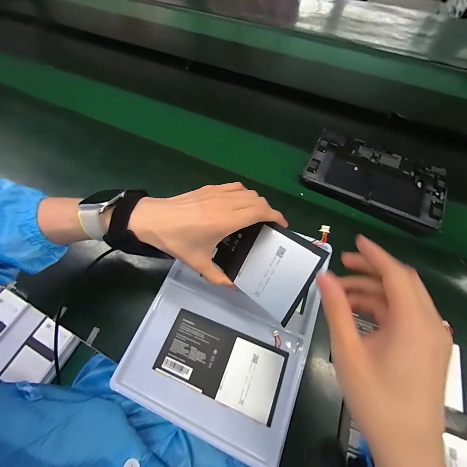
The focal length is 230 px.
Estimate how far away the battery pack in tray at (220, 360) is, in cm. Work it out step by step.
Endpoints: (166, 336), (279, 391)
Actual span: about 17.9 cm
Span in the image = sqrt((279 - 166)^2 + (391 - 336)^2) = 126 px
Distance = focal length * actual span / span in the image = 230 * 17.9 / 126 = 32.7 cm
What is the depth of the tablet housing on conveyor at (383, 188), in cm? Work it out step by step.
Endpoints: (309, 160), (445, 206)
Actual span: about 28.4 cm
Span in the image = sqrt((445 - 309)^2 + (206 - 160)^2) = 144 px
Distance = focal length * actual span / span in the image = 230 * 28.4 / 144 = 45.4 cm
